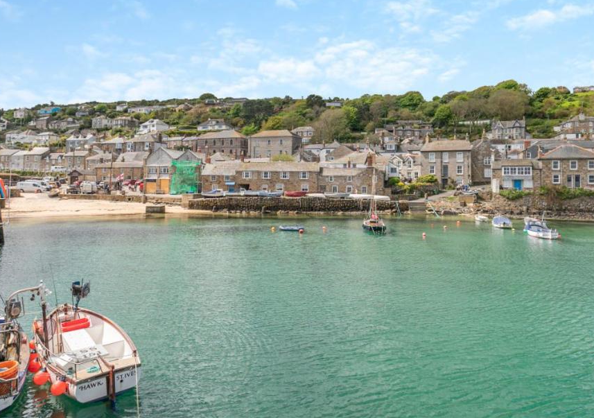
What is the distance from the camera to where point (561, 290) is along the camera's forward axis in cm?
2549

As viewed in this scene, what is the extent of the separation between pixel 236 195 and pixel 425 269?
1855 inches

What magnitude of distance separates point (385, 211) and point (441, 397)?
5498 cm

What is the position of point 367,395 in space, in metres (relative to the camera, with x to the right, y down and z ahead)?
(2.17, 5.65, 14.08)

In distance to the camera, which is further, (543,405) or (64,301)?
(64,301)

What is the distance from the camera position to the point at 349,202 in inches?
2735

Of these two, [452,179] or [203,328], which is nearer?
[203,328]

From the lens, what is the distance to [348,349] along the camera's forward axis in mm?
17580

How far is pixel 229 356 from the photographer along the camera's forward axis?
56.8ft

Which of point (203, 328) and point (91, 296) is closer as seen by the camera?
point (203, 328)

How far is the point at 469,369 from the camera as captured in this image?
15620 millimetres

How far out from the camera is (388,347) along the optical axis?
17729 mm

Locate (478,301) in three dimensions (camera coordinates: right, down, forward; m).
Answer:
(9.39, 4.80, 23.41)

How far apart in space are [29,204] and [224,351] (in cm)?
6433

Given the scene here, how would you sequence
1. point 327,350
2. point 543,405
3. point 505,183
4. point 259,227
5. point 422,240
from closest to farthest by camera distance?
1. point 543,405
2. point 327,350
3. point 422,240
4. point 259,227
5. point 505,183

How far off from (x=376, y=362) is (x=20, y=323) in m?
14.8

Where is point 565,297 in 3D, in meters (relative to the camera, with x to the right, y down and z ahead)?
(14.50, 4.79, 23.97)

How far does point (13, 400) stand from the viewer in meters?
13.8

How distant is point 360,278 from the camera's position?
95.0 feet

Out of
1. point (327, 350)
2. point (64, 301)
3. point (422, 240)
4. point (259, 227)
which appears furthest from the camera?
point (259, 227)

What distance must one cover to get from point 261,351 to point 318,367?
8.58ft

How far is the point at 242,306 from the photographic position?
23.4m

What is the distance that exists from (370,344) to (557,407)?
22.7 ft
